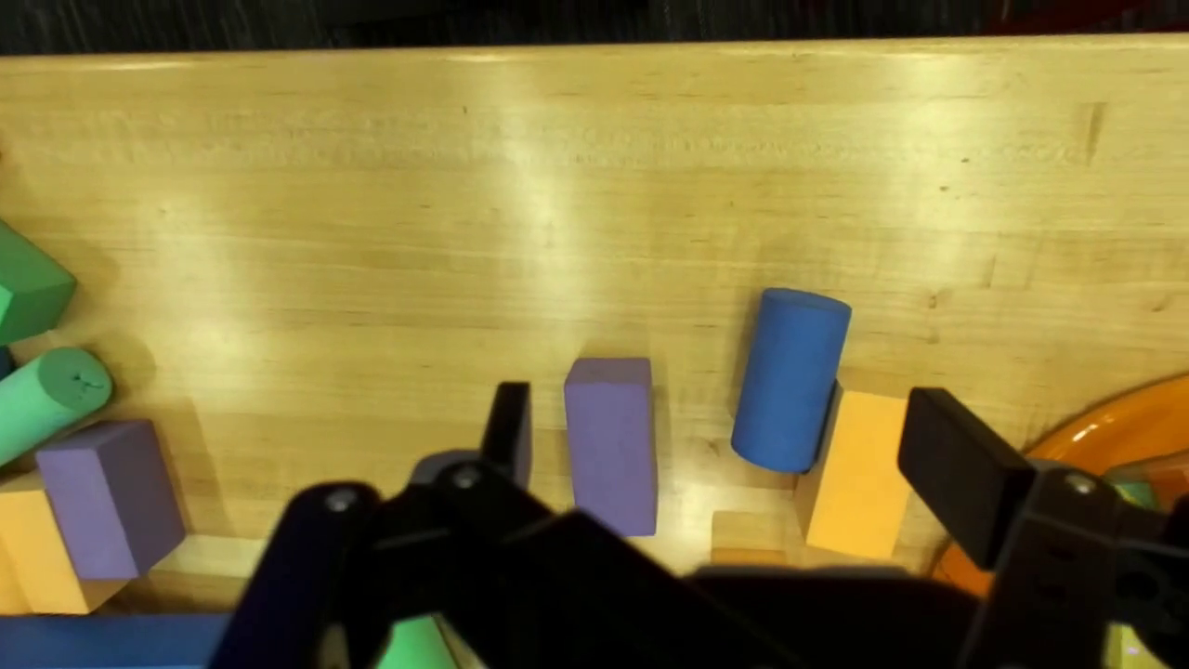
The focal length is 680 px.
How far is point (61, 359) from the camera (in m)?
0.35
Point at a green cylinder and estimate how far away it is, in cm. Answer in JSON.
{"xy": [56, 391], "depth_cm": 34.2}
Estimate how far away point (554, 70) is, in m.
0.30
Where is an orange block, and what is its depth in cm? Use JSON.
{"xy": [56, 593], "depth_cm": 37.1}
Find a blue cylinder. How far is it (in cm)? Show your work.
Location: (803, 323)
Edges: (746, 371), (832, 390)
Apparent span = sqrt((832 - 746)^2 + (390 - 371)^2) = 88 px
Physical span: about 3.7 cm
Distance = focal length * physical span / apparent span = 680 * 3.7 / 88 = 28.6 cm
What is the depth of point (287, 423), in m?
0.37
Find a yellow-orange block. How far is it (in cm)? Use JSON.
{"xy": [852, 493], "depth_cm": 29.8}
